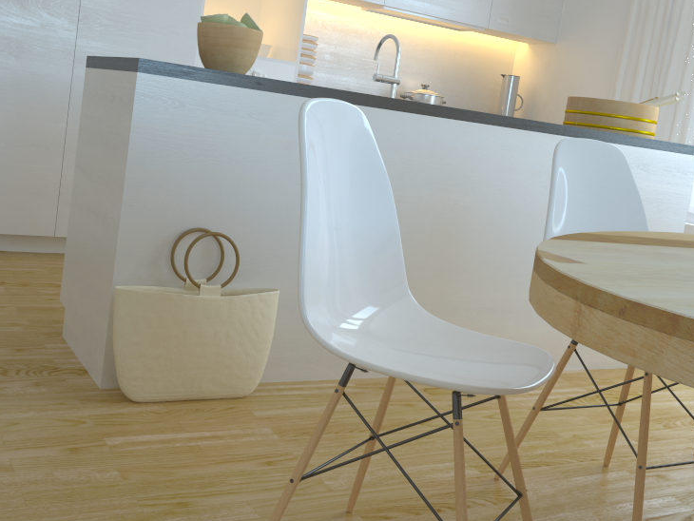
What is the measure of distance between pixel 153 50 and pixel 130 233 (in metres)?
1.98

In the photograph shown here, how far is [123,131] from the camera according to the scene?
7.76 feet

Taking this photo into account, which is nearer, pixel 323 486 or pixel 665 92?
pixel 323 486

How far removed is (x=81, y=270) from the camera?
8.80 feet

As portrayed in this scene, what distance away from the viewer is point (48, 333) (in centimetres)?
287

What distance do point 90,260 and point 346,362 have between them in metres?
0.90

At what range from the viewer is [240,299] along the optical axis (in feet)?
8.00

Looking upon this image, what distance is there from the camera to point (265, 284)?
2630 millimetres

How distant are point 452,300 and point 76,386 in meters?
1.32

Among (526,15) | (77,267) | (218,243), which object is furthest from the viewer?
(526,15)

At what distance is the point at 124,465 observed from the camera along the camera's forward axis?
1.98m

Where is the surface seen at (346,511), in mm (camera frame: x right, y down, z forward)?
(-2, 559, 1929)

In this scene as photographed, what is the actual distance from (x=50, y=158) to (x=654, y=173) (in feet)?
8.87

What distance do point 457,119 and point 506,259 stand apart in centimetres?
57

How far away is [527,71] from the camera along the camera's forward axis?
19.3 ft

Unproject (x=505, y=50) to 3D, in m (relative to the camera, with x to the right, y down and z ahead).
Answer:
(1.12, -1.49, 5.92)

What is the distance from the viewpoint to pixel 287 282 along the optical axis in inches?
105

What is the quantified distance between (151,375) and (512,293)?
4.70ft

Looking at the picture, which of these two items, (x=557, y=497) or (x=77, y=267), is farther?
(x=77, y=267)

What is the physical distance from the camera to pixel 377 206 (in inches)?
69.0

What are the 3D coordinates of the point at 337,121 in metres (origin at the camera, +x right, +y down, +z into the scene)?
(-0.02, -0.27, 1.64)

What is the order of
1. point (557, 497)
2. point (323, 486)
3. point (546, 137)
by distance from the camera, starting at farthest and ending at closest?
point (546, 137), point (557, 497), point (323, 486)
